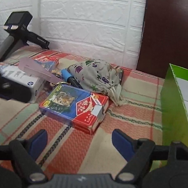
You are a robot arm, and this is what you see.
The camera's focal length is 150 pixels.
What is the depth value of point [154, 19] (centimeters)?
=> About 34.2 centimeters.
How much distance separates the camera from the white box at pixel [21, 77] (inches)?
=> About 9.2 inches.
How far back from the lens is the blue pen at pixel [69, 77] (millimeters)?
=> About 288 millimeters.
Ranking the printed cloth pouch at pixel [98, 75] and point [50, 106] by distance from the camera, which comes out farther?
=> The printed cloth pouch at pixel [98, 75].
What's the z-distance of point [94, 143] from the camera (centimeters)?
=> About 17.8 centimeters.
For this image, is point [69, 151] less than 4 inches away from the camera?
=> No.
